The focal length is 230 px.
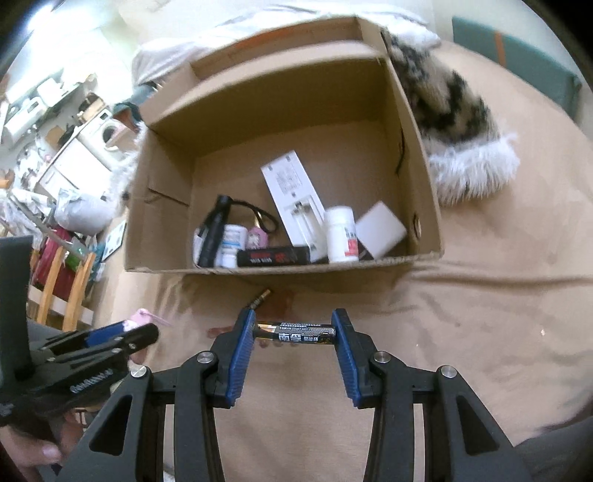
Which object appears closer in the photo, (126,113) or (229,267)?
(229,267)

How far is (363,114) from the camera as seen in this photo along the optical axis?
22.2cm

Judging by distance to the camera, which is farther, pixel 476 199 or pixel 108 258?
pixel 108 258

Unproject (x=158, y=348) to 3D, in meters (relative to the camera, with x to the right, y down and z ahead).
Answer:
(-0.173, 0.115, 0.234)

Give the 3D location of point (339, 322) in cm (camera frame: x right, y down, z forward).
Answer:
(2.1, 3.1, 10.3)

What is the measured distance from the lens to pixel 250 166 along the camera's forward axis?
0.901 feet

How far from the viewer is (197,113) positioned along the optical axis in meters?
0.207

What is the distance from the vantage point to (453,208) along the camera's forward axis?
21.2cm

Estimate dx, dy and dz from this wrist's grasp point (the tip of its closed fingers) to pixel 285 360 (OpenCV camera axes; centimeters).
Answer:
(-0.9, 5.8, 6.4)

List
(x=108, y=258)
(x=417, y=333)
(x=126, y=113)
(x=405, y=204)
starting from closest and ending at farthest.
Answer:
1. (x=417, y=333)
2. (x=405, y=204)
3. (x=126, y=113)
4. (x=108, y=258)

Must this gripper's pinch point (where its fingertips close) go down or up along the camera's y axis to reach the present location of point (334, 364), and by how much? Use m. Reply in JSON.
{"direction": "down", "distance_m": 0.057}

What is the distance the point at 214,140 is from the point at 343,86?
0.182 metres

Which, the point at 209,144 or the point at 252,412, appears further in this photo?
the point at 209,144

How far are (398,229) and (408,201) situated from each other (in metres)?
0.028

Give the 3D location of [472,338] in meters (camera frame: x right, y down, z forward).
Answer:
(0.161, 0.073, 0.150)

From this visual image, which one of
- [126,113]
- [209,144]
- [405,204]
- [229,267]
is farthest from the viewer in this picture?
[126,113]

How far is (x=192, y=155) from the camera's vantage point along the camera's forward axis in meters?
0.295

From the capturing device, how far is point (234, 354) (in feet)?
0.260

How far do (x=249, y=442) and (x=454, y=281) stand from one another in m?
0.251

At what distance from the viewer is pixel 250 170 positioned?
0.898 ft

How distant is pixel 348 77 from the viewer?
16.5cm

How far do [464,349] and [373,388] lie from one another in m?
0.156

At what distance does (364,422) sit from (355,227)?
6.79 inches

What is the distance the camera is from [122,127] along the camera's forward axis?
0.634m

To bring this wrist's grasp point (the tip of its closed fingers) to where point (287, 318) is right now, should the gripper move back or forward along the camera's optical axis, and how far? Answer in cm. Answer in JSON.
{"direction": "forward", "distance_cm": 8.3}

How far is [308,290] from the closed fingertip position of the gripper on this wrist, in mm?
92

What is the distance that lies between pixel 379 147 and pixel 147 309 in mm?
367
